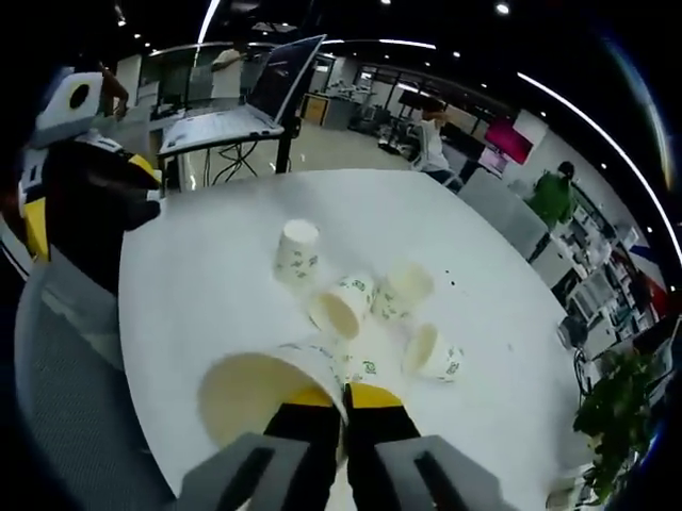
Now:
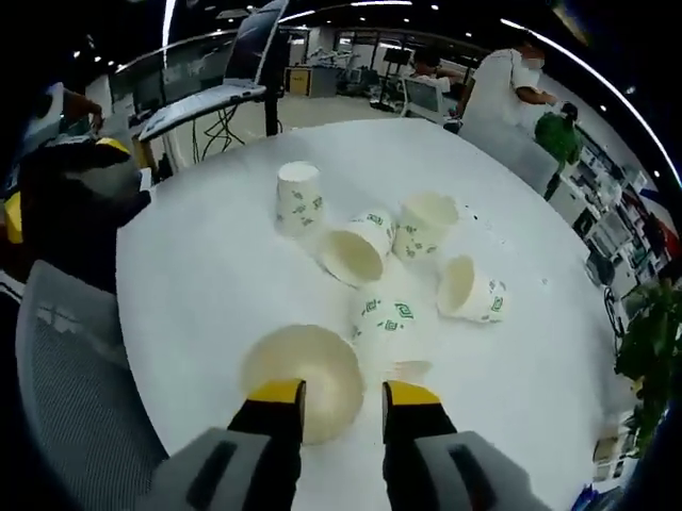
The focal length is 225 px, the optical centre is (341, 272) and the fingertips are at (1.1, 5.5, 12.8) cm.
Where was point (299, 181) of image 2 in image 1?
[301, 242]
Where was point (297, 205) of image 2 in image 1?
[295, 261]
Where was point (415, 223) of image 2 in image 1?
[392, 293]
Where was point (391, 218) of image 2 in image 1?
[373, 284]
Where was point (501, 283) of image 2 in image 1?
[460, 350]
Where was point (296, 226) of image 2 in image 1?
[291, 276]
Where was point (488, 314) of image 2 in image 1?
[444, 376]
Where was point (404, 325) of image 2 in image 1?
[367, 379]
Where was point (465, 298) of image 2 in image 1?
[424, 362]
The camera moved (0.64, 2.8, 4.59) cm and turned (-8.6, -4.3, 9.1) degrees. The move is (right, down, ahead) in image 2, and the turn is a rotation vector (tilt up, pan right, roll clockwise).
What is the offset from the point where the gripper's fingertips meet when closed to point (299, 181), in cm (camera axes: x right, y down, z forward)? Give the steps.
Match in image 1: (301, 242)
Lens distortion: too large to triangulate
Depth ≈ 23.5 cm
Right of the camera ≈ -4.7 cm
Down from the camera ≈ -10.3 cm
From the fingertips = (right, down, depth) - fingertips = (-4.7, -10.3, 23.5) - (1.1, 5.5, 12.8) = (-5.8, -15.8, 10.7) cm
If I closed now, would that point be between the fingertips? no
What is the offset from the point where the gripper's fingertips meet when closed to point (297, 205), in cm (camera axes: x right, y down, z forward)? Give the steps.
Match in image 1: (295, 261)
Lens distortion: too large to triangulate
Depth ≈ 25.5 cm
Right of the camera ≈ -5.2 cm
Down from the camera ≈ -7.9 cm
From the fingertips = (right, down, depth) - fingertips = (-5.2, -7.9, 25.5) - (1.1, 5.5, 12.8) = (-6.3, -13.4, 12.7) cm
If I closed now, would that point be between the fingertips? no
